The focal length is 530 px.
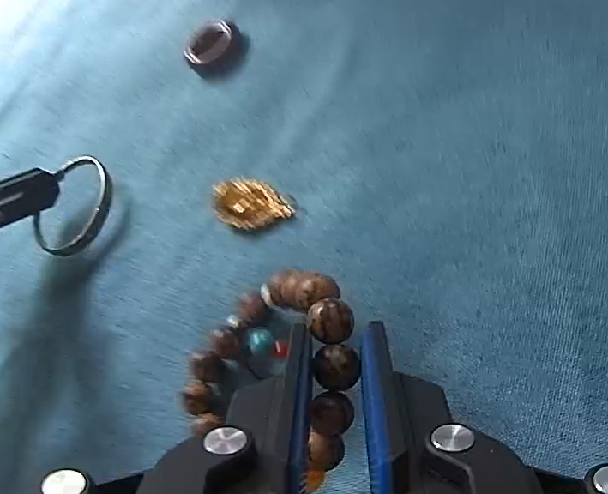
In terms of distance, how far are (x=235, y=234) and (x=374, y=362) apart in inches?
4.10

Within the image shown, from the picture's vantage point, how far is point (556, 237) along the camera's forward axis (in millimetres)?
143

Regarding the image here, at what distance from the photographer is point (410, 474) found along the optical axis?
0.075 metres

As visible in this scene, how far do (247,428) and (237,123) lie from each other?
0.519 feet

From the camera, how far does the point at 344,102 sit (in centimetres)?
19.9

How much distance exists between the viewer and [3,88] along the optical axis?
358 mm

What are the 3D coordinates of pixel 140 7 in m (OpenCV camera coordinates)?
(-0.109, -0.154, 0.308)

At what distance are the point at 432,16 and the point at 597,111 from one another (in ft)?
0.271

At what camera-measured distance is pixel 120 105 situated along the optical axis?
26.6 centimetres

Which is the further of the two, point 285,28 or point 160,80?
point 160,80

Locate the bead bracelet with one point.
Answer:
(249,349)

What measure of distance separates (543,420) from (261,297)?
0.298ft

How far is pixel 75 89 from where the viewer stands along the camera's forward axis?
0.297m

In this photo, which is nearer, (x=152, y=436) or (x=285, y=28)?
(x=152, y=436)

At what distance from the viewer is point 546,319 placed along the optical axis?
0.135m

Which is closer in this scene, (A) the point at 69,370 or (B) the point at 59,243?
(A) the point at 69,370

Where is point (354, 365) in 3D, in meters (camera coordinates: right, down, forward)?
(0.011, 0.027, 0.118)

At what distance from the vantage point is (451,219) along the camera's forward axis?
16.0cm
